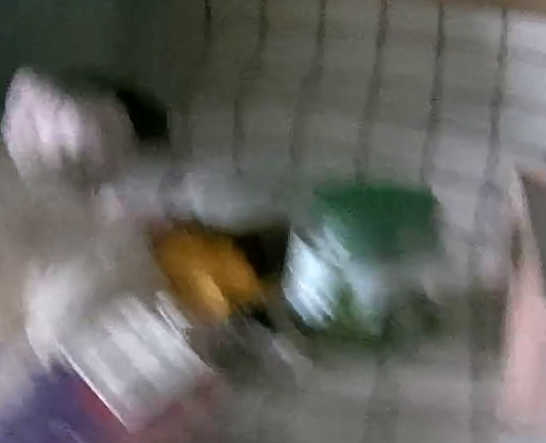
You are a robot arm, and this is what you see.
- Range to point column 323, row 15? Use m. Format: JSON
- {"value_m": 0.474}
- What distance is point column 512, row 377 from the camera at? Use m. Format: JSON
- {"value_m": 0.261}
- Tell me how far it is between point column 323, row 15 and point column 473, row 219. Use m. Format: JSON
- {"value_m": 0.198}
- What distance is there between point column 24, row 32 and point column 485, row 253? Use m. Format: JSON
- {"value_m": 0.355}
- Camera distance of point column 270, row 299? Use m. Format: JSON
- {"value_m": 0.331}
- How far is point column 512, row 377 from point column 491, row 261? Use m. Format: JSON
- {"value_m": 0.163}
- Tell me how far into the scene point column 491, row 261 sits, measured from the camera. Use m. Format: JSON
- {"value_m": 0.413}
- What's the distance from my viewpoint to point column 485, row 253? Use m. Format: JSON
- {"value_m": 0.419}
